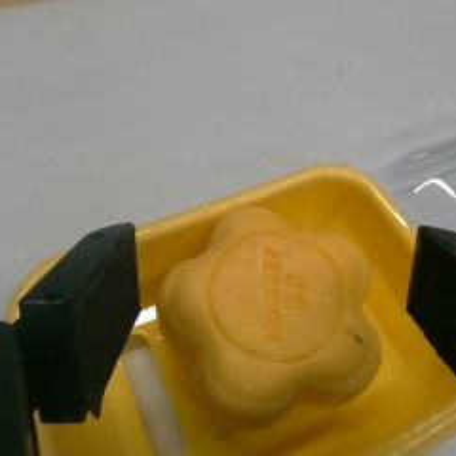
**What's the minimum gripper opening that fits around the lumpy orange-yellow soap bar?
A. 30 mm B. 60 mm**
B

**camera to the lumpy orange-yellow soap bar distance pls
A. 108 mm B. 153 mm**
A

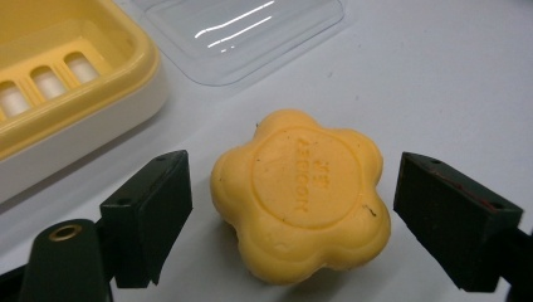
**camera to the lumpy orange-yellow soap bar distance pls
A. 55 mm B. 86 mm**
B

